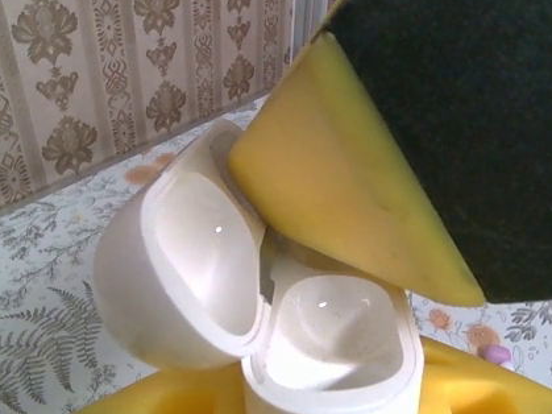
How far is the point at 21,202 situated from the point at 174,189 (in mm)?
575

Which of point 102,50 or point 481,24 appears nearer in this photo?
point 481,24

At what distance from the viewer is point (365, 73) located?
47 millimetres

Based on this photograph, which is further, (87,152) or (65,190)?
(87,152)

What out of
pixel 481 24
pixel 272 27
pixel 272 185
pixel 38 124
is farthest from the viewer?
pixel 272 27

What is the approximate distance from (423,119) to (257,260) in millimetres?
33

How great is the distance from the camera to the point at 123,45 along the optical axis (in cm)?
60.8

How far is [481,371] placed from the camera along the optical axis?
7.0 cm

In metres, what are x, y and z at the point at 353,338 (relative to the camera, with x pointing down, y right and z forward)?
(0.016, 0.010, 0.065)

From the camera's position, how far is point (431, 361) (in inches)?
2.94

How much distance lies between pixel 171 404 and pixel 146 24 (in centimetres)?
61.9

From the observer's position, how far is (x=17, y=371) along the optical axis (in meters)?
0.400

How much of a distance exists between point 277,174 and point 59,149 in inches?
23.54

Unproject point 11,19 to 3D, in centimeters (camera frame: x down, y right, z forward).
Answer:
(-18.1, -25.4, 50.2)

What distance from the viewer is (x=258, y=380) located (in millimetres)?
57

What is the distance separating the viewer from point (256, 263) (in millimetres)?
70

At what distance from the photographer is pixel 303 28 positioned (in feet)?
2.728

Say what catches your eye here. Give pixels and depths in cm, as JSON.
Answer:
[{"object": "charging case", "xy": [335, 371], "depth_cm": 6.1}]
